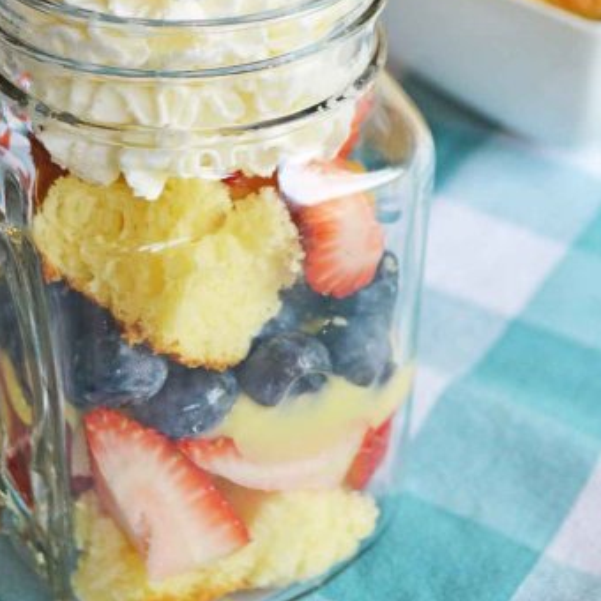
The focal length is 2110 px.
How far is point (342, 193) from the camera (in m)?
0.379
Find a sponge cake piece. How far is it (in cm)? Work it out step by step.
Position in the image: (253, 566)
Opposite edges: (73, 584), (377, 517)
Size in pixels = √((377 - 73)² + (584 - 517)²) = 311 px
True size ≈ 5.7 cm
Depth = focal length × true size / size in pixels = 2110 × 5.7 / 311 = 38.7 cm
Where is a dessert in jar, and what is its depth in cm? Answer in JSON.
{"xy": [172, 220], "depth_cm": 36.4}
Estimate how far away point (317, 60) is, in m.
0.360
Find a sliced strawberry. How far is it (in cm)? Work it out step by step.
Position in the image: (274, 471)
Opposite edges: (181, 449), (349, 467)
Size in pixels = √((349 - 181)² + (467 - 449)²) = 169 px
True size ≈ 3.1 cm
Depth = focal length × true size / size in pixels = 2110 × 3.1 / 169 = 38.7 cm
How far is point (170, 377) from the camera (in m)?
0.366
